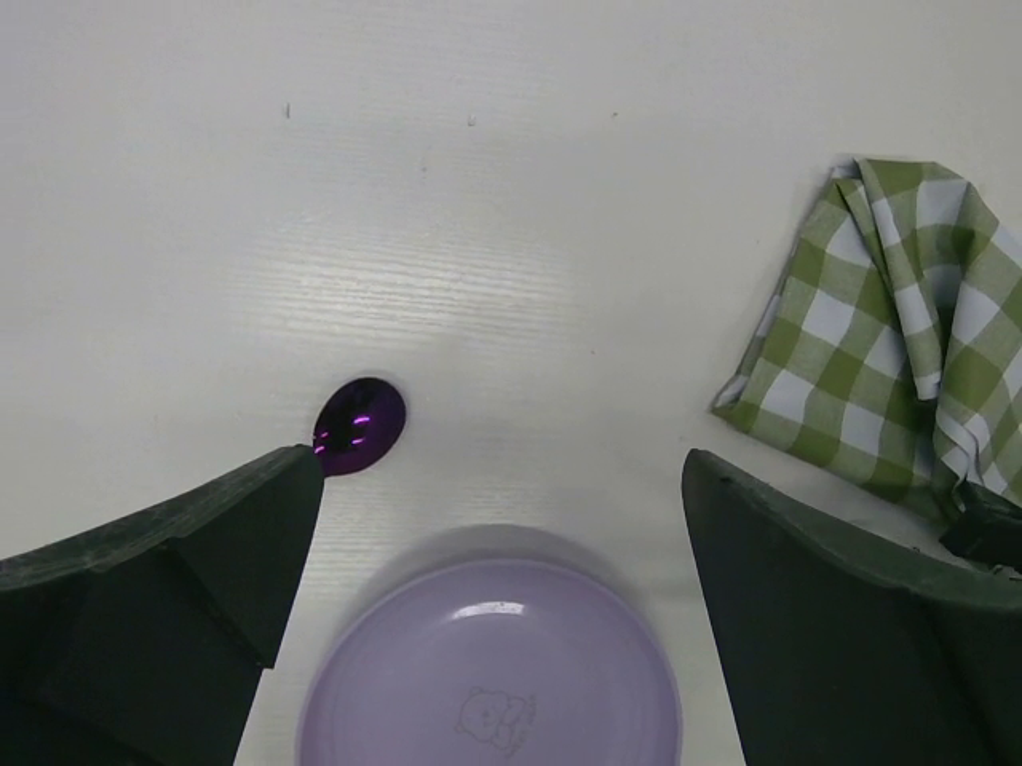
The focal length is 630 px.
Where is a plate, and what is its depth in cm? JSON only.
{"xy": [487, 669], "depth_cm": 33.9}
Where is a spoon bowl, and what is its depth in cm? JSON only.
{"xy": [358, 425], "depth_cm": 30.5}
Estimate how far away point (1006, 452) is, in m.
0.35
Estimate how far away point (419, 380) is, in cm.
32.6
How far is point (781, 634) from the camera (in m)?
0.09
